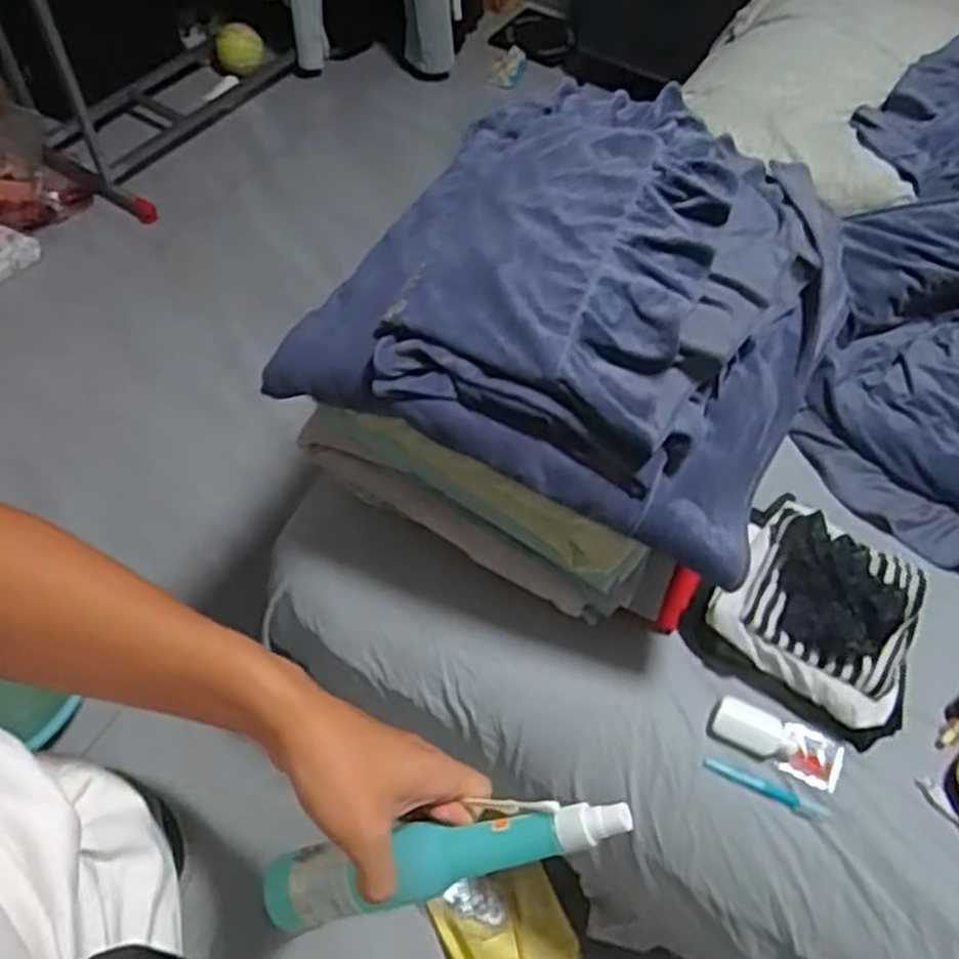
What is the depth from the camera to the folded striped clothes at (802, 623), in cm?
96.6
